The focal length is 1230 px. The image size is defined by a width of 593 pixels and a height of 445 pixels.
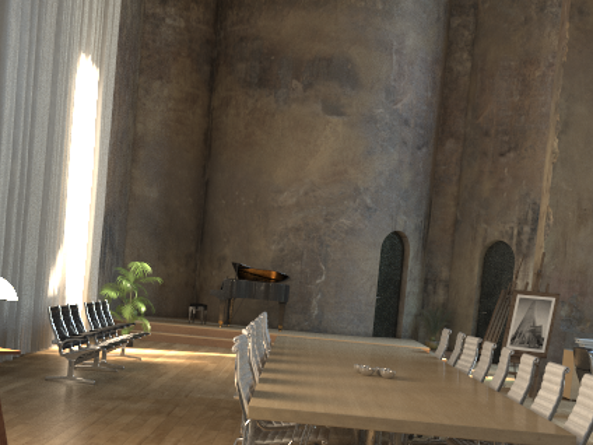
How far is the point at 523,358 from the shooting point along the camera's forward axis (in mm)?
8498

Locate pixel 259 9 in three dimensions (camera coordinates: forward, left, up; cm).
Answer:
(2630, 77, 437)

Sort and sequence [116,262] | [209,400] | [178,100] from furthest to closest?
[178,100] > [116,262] > [209,400]

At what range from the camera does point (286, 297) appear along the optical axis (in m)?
24.3

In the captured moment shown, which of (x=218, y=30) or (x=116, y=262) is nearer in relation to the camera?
(x=116, y=262)

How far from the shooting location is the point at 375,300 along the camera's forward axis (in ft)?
84.9

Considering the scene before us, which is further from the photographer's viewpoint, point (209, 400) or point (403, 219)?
point (403, 219)

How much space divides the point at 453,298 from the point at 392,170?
3.29 metres

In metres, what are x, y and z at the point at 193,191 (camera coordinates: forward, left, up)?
(26.99, 2.23, 0.66)

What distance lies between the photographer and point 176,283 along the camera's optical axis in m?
26.6

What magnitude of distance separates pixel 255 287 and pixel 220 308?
0.82 meters

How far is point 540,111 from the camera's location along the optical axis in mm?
25950

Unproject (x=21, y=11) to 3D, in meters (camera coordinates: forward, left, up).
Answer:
(14.83, 3.23, 2.44)

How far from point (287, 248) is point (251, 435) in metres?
19.3

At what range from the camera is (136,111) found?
25.9m

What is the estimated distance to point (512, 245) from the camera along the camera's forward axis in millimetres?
25978

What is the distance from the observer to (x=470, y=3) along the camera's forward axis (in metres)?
27.8

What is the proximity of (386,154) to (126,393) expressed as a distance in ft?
45.2

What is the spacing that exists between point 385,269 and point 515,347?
29.5 ft

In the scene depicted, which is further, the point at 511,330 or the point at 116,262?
the point at 116,262

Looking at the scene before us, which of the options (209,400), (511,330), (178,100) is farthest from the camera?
(178,100)

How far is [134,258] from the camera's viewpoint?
25.9 m

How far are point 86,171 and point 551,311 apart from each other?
754cm
